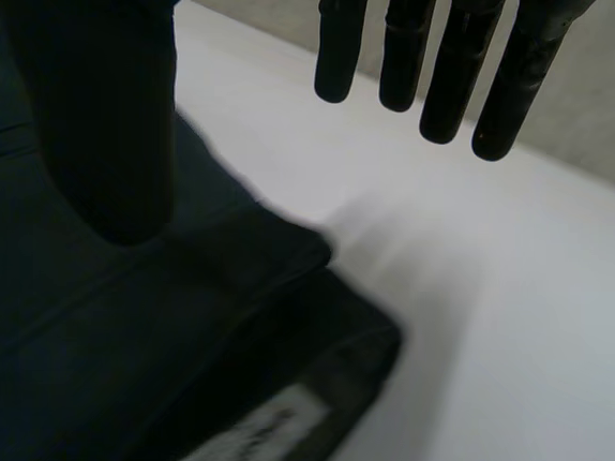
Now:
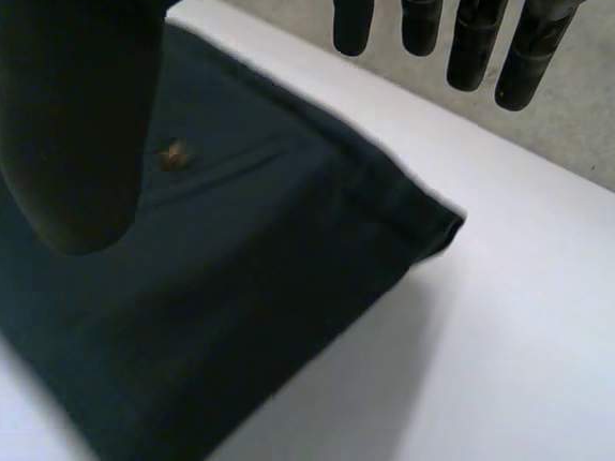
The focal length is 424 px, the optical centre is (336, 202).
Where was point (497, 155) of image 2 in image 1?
[532, 177]
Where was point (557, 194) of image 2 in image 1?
[613, 226]
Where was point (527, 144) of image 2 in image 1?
[567, 160]
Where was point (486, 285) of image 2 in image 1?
[536, 397]
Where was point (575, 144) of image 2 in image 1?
out of view
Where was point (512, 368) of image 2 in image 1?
out of view
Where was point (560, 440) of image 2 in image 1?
out of view
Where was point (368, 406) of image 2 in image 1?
out of view
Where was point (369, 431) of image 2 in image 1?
out of view
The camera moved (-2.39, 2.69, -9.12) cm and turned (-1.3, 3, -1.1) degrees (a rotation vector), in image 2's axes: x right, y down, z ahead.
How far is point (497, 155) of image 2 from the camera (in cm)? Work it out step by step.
Match in image 1: (532, 177)
Lens distortion: small
Without the rotation = (532, 177) rotated by (1.3, -3, 1.1) degrees = (506, 171)
Shift in y = 171 - 155 = 16 px
Pixels from centre = 171 - 202 = -31 px
Depth = (focal length * move down - pixels from centre * move ahead) / shift = (424 * 2.69 - (-31) * (-9.12)) / 16 = (1140.56 - 282.72) / 16 = 857.84 / 16 = 53.6 cm
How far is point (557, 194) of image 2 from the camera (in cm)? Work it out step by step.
Match in image 1: (613, 226)
Lens distortion: small
Without the rotation = (613, 226) rotated by (1.3, -3, 1.1) degrees = (582, 221)
Shift in y = 221 - 194 = 27 px
Pixels from centre = 221 - 202 = 19 px
Depth = (focal length * move down - pixels from centre * move ahead) / shift = (424 * 2.69 - 19 * (-9.12)) / 27 = (1140.56 - (-173.28)) / 27 = 1313.84 / 27 = 48.7 cm
